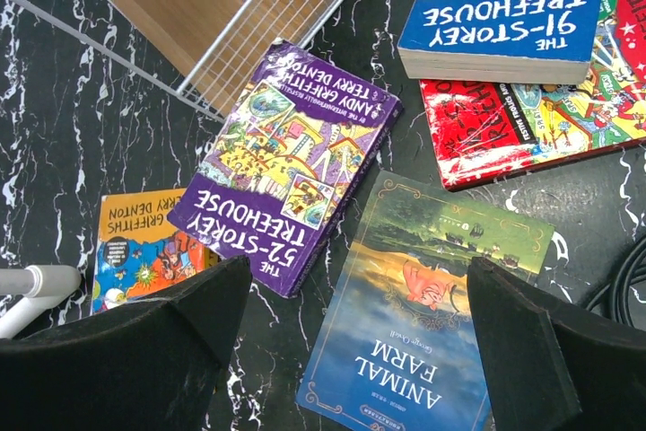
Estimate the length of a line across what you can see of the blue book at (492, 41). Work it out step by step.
Physical size ≈ 13.0 cm
Edges: (399, 41), (593, 41)
Size in pixels = 593 − 399 = 194 px
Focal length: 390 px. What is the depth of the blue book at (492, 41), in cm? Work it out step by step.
Depth = focal length × physical size / size in pixels = 390 × 13.0 / 194 = 26.1 cm
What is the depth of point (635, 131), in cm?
26.9
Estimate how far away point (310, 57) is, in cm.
34.9
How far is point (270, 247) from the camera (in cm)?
33.9
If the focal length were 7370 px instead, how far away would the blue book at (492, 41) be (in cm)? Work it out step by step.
Depth = focal length × physical size / size in pixels = 7370 × 13.0 / 194 = 493.9 cm
